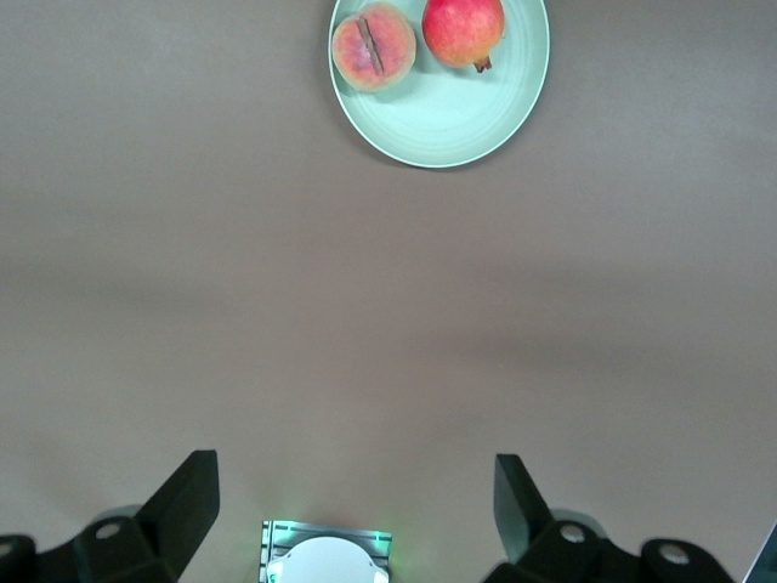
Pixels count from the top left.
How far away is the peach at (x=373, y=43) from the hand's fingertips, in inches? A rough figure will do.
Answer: About 16 inches
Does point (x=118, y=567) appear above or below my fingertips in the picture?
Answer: Below
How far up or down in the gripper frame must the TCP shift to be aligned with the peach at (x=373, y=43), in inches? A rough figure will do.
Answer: Up: 10 inches
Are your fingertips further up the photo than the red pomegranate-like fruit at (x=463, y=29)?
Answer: No
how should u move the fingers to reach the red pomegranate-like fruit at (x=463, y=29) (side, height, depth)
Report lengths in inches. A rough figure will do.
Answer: Right: 3 inches, then up: 11 inches, then forward: 12 inches
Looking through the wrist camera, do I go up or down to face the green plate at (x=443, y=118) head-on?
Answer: Up
